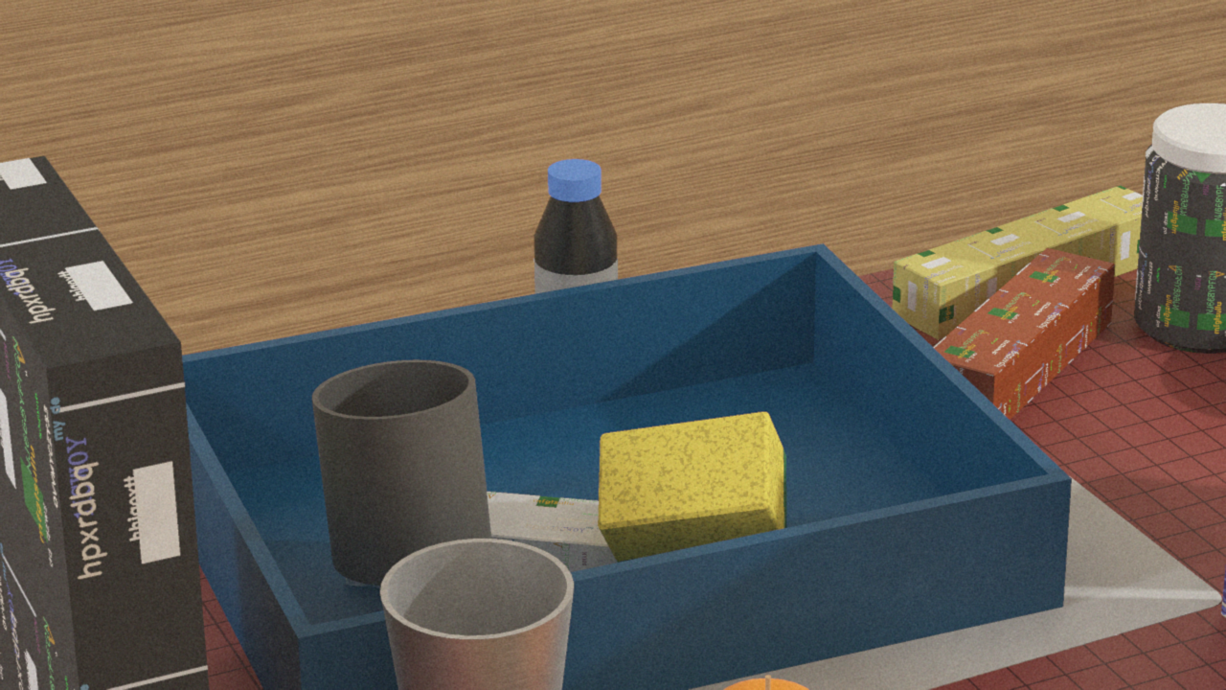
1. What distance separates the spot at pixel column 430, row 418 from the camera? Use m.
around 1.49m
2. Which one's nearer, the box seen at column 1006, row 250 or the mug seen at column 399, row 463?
the mug
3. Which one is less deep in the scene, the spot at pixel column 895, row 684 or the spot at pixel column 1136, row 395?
the spot at pixel column 895, row 684
